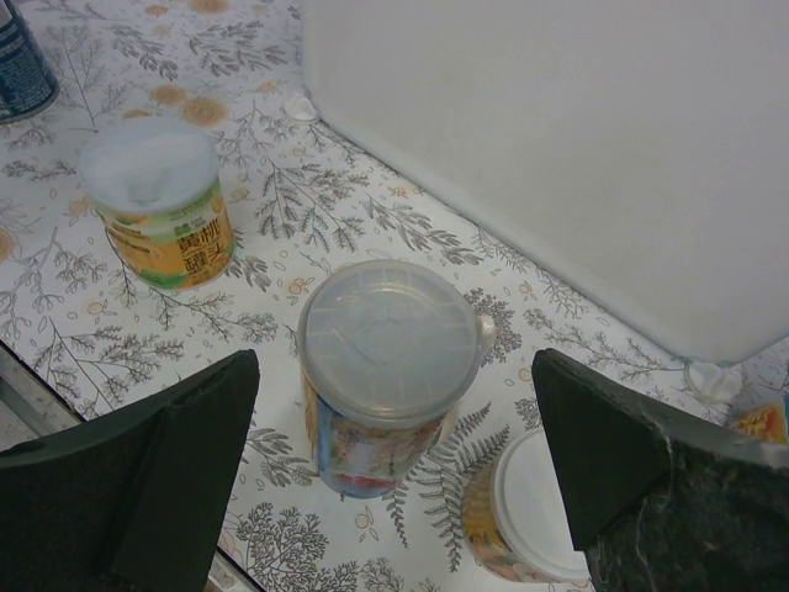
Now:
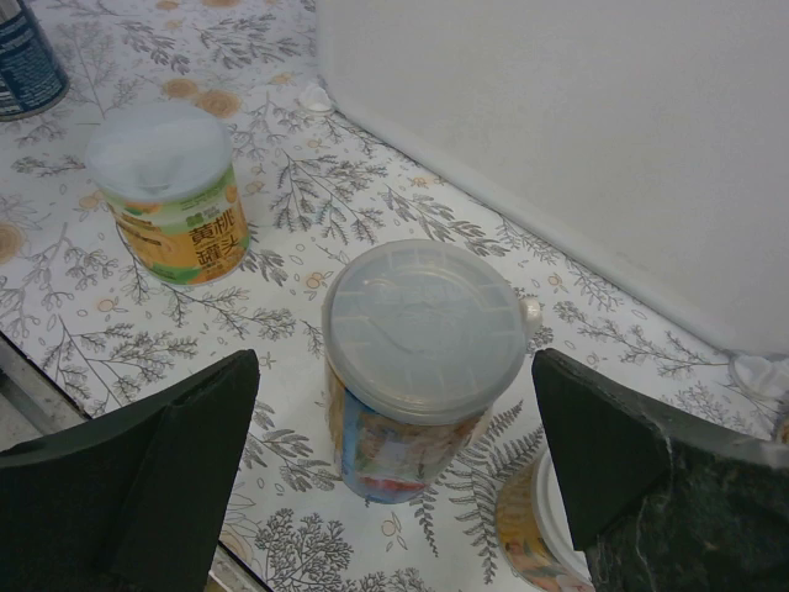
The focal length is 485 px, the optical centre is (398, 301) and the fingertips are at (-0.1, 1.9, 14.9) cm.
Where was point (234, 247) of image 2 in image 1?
[220, 253]
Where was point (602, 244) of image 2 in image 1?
[569, 256]
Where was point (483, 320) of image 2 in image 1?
[442, 335]
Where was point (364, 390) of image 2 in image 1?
[334, 397]
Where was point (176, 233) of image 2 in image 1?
[165, 242]
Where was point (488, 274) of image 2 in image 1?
[449, 292]
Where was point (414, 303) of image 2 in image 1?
[381, 319]
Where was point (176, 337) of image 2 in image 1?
[163, 339]
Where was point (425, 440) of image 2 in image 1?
[390, 442]
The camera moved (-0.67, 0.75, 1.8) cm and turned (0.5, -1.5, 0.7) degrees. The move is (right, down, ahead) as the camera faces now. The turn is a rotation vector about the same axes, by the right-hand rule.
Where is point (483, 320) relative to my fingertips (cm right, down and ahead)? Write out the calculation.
In image 1: (442, 335)
Lens distortion: small
Without the rotation = (442, 335) rotated by (-0.5, 1.5, -0.7) degrees = (455, 339)
Parallax in x = 455 - 483 = -28 px
Pixels from centre = 455 - 398 = 57 px
Depth = (focal length * move right - pixels from centre * move ahead) / parallax = (485 * (-0.67) - 57 * 1.8) / (-28) = (-324.95 - 102.6) / (-28) = -427.55 / (-28) = 15.3 cm
Right of the camera = (x - centre x) * depth / focal length = (483 - 398) * 15.3 / 485 = 2.7 cm
Down from the camera = (y - centre y) * depth / focal length = (320 - 301) * 15.3 / 485 = 0.6 cm
Offset = (right, down, depth) - fingertips = (2.7, 0.6, 15.3) - (-0.1, 1.9, 14.9) = (2.8, -1.3, 0.4) cm
Would the fingertips close on that exact spot? maybe
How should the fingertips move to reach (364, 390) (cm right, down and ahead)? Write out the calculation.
In image 1: (334, 397)
Lens distortion: small
Without the rotation = (334, 397) rotated by (-0.5, 1.5, -0.7) degrees = (348, 402)
Parallax in x = 348 - 364 = -16 px
Pixels from centre = 348 - 398 = -50 px
Depth = (focal length * move right - pixels from centre * move ahead) / parallax = (485 * (-0.67) - (-50) * 1.8) / (-16) = (-324.95 - (-90)) / (-16) = -234.95 / (-16) = 14.7 cm
Right of the camera = (x - centre x) * depth / focal length = (364 - 398) * 14.7 / 485 = -1.0 cm
Down from the camera = (y - centre y) * depth / focal length = (390 - 301) * 14.7 / 485 = 2.7 cm
Offset = (right, down, depth) - fingertips = (-1.0, 2.7, 14.7) - (-0.1, 1.9, 14.9) = (-0.9, 0.8, -0.2) cm
Would the fingertips close on that exact spot? yes
